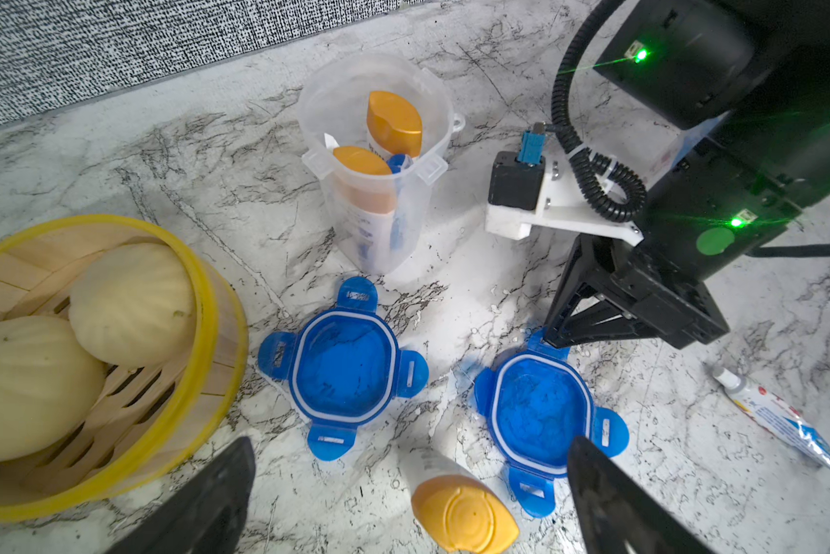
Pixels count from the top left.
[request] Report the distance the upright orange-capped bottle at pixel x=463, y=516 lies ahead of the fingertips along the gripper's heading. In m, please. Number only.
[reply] 0.010
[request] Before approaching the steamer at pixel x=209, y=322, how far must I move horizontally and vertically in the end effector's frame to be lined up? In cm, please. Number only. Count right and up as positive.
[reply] (-11.9, -3.1)
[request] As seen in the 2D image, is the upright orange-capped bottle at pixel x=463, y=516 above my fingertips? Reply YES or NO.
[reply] NO
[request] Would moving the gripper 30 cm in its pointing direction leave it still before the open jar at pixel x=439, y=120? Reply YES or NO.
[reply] NO
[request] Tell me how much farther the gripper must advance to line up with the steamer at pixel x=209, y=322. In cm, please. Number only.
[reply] 10.2
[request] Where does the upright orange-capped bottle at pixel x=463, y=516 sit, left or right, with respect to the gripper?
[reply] right
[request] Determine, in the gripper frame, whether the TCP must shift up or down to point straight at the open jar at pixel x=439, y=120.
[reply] up
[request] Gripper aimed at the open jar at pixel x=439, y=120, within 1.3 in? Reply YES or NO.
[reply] NO
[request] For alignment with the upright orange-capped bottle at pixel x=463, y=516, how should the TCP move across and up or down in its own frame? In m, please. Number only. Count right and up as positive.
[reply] (0.023, -0.050)
